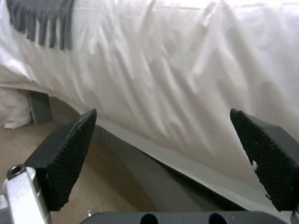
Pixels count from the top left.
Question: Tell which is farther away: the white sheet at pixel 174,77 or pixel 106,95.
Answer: Pixel 106,95 is more distant.

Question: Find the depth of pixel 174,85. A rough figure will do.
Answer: Roughly 0.33 m.

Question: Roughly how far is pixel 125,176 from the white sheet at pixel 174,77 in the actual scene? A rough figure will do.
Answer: Estimated: 0.48 m.

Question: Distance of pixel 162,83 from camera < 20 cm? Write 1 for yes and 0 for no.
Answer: 0

